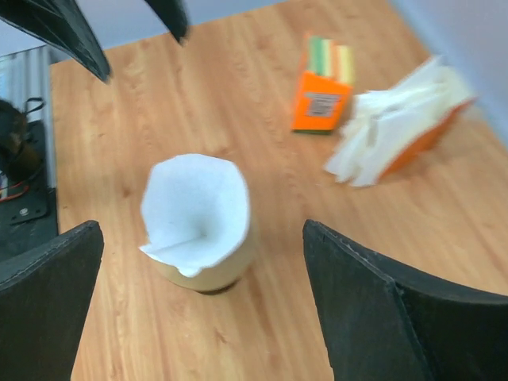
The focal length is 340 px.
Q: Tell me the gap between the fingertips and the orange box at pixel <321, 87>.
A: ~39.4 centimeters
